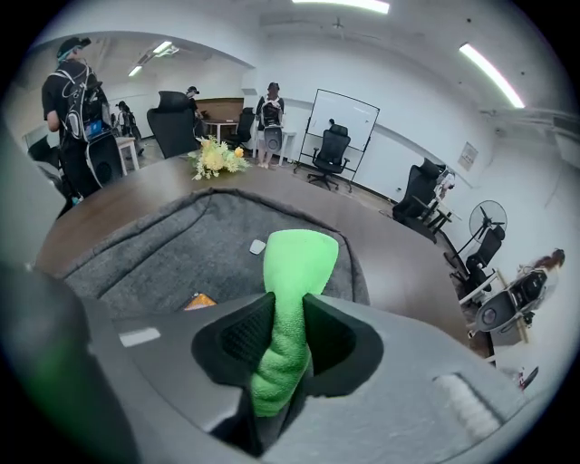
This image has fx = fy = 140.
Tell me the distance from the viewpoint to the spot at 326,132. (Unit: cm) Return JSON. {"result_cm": 213.3}
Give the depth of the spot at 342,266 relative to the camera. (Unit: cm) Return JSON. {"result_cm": 16.5}
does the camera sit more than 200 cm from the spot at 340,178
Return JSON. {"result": true}
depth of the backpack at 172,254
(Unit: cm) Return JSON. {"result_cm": 14.2}
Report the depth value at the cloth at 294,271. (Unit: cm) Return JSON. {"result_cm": 9.9}
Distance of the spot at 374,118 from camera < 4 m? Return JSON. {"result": true}
